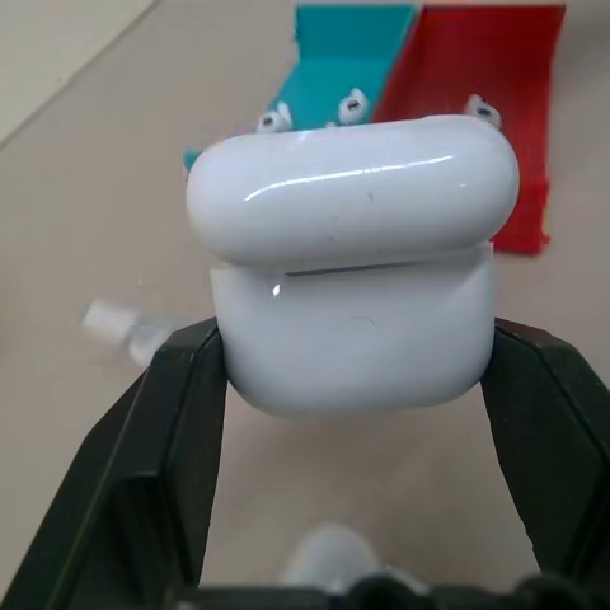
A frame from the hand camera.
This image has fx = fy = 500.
width of the white case at column 353, row 292 in scene - 4.7 centimetres
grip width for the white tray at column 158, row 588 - not in the image
